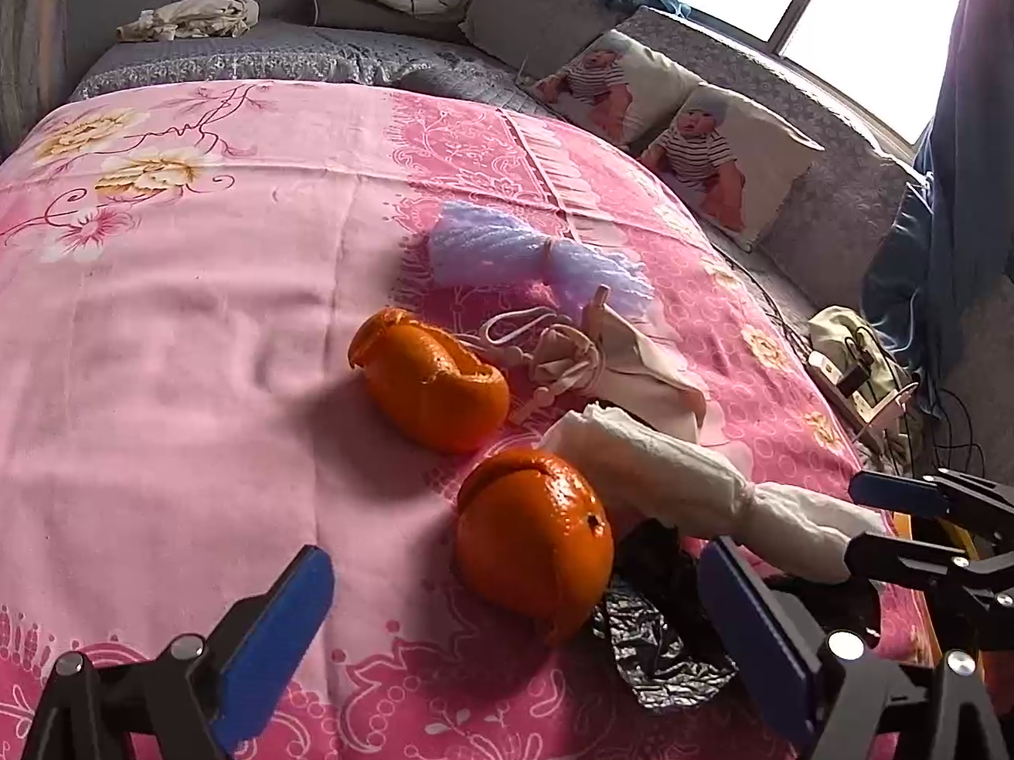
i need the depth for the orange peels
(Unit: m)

0.169

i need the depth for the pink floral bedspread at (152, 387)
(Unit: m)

0.151

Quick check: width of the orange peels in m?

0.067

